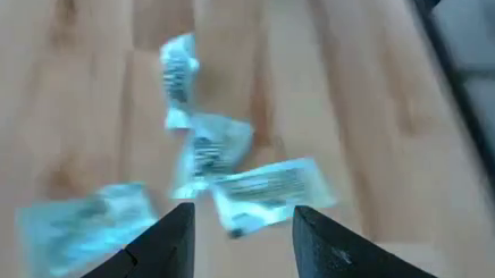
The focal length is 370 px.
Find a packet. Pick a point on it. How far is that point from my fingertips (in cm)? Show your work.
Where the fingertips would meet: pixel (250, 225), depth ≈ 11.0 cm
Packet: pixel (257, 195), depth ≈ 19.5 cm
Forward = object depth - fingertip depth = 19.5 - 11.0 = 8.5 cm
Right of the fingertips ≈ 1.2 cm
Down from the fingertips ≈ -0.1 cm
Straight-line distance = √(forward² + right² + down²) = √(8.5² + 1.2² + (-0.1)²) = 8.6 cm
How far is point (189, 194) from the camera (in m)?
0.189
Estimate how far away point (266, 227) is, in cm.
19.1
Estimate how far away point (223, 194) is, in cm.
19.1
